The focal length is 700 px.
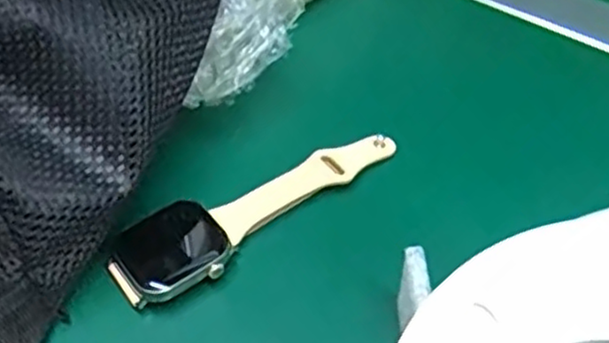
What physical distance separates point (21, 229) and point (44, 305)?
1.29 inches

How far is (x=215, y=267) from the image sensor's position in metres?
0.27

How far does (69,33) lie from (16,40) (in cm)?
1.8

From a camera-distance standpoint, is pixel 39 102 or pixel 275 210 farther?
pixel 275 210

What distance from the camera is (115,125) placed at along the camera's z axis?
0.828 feet

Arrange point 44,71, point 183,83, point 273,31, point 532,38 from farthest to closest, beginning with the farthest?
point 532,38
point 273,31
point 183,83
point 44,71

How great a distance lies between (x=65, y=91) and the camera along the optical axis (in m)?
0.24

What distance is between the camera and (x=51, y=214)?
23.6cm

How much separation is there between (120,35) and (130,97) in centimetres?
2.3

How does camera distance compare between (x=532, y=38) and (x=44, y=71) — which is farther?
(x=532, y=38)

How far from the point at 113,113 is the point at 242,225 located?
0.07m

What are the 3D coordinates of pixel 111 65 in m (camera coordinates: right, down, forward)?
(-0.069, -0.038, 0.247)

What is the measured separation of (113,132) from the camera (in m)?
0.25

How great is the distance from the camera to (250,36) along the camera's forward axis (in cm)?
31.8

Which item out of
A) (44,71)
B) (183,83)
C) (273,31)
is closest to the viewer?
(44,71)

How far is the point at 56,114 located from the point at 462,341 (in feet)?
0.56

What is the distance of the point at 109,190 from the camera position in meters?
0.25

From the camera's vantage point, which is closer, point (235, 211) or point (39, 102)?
point (39, 102)

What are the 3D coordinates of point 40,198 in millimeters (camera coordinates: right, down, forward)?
(-89, 9, 233)

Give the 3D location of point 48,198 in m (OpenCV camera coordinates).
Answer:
(-0.087, 0.009, 0.236)

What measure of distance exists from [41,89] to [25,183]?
0.115 ft

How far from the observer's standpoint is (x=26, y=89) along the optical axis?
0.24 meters

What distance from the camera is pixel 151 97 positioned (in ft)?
0.85
